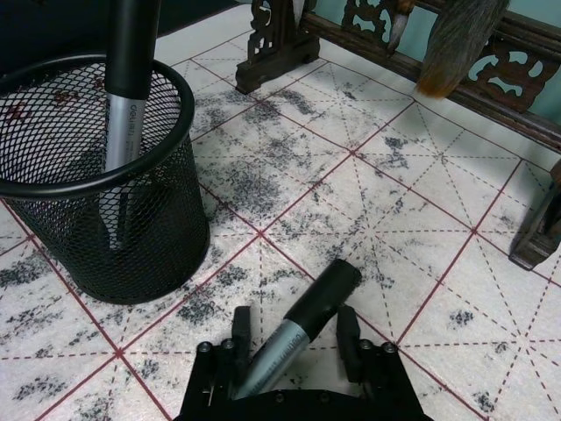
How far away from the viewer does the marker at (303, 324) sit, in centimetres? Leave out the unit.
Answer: 17.2
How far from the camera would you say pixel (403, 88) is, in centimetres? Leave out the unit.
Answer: 32.5
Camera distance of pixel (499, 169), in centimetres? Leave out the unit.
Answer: 26.6
